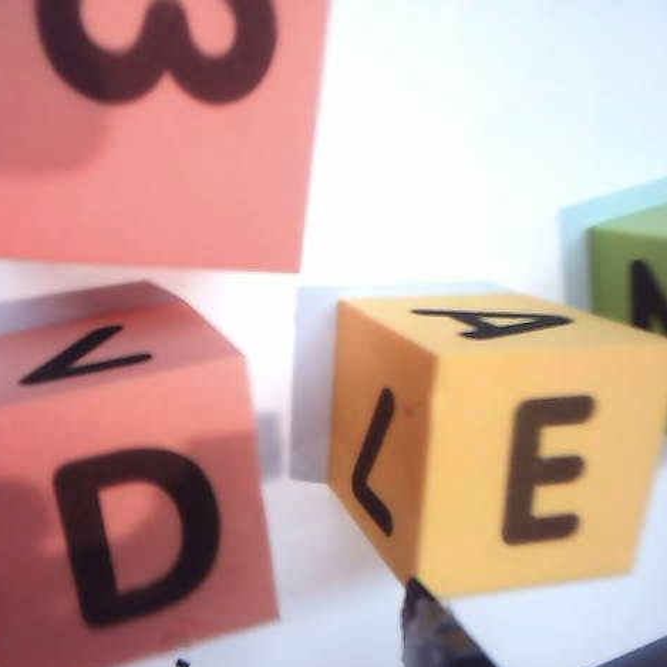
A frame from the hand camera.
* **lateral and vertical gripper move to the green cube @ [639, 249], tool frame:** Right by 9.9 cm, up by 2.5 cm
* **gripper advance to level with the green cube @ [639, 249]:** 7.9 cm
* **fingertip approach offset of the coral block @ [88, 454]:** 1.5 cm
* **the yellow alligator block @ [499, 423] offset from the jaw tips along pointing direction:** 3.1 cm
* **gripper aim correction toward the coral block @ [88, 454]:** Left by 1.6 cm, up by 1.5 cm
